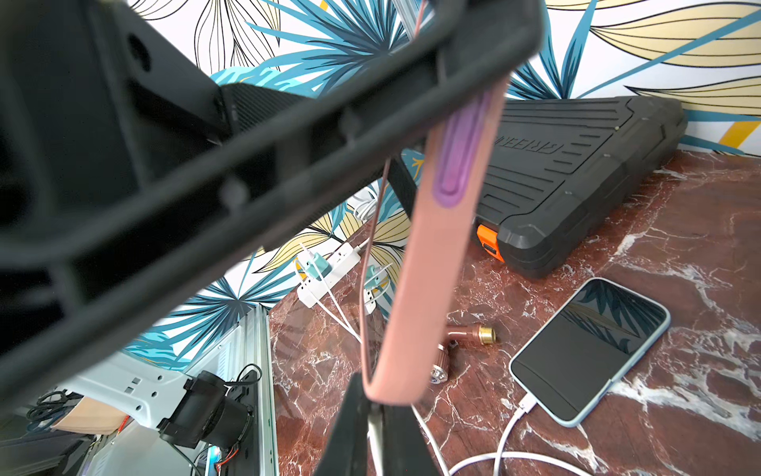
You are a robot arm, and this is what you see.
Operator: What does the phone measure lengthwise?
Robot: 15.2 cm
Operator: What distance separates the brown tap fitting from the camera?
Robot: 33.6 cm
